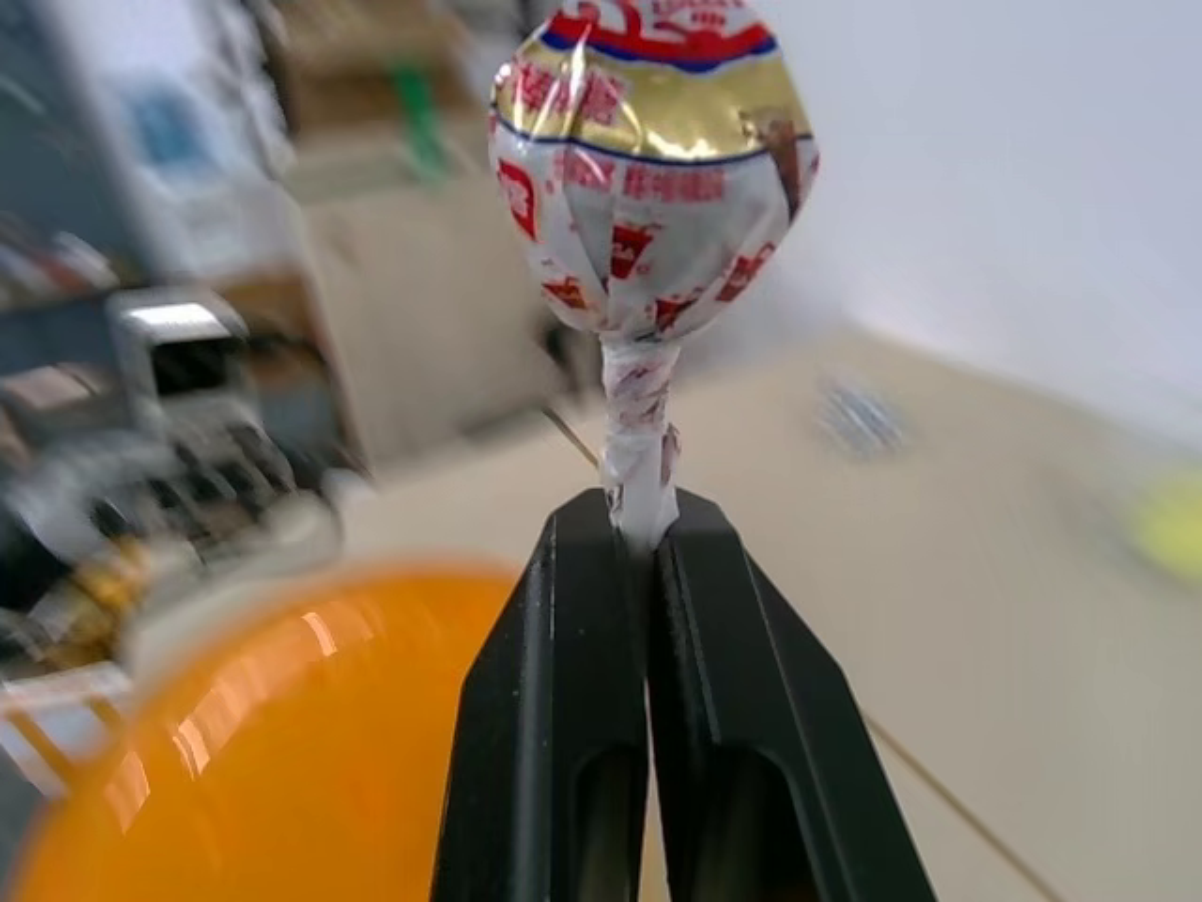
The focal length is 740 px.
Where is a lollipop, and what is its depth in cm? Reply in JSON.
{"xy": [650, 158], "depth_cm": 6.7}
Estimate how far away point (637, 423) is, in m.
0.079
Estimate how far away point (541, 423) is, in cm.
69.9
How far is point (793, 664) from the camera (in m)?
0.064
